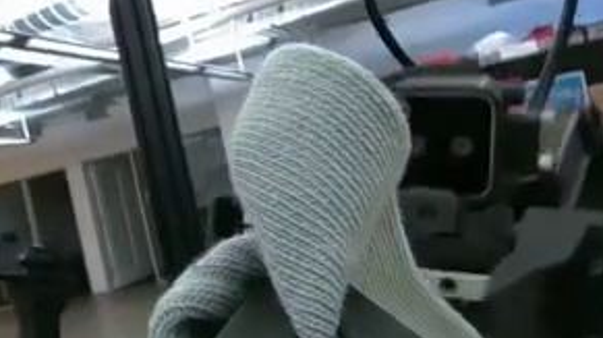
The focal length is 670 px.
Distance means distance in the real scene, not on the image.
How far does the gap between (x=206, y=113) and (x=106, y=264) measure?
1499 millimetres

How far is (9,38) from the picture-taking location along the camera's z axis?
14.884 ft

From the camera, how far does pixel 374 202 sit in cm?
9.9

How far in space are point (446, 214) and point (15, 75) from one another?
18.304 ft

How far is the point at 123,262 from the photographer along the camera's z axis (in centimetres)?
542.0

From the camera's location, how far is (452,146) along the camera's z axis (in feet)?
0.929

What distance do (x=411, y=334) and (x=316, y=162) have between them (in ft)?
0.090

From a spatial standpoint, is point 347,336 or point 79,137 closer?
point 347,336

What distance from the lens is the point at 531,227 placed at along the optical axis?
9.27 inches

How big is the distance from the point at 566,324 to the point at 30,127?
18.365 ft

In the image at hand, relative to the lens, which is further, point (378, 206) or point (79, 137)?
point (79, 137)

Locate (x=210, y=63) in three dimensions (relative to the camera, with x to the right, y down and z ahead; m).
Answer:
(-0.764, -0.863, 5.491)

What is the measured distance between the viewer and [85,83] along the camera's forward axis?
17.666ft

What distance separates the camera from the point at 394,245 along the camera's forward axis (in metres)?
0.103

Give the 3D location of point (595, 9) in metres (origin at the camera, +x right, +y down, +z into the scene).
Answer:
(2.051, -1.118, 4.975)

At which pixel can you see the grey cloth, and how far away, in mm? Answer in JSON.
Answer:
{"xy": [282, 260], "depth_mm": 94}

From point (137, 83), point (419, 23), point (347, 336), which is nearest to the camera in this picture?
point (347, 336)

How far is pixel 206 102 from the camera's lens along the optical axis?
18.063 ft
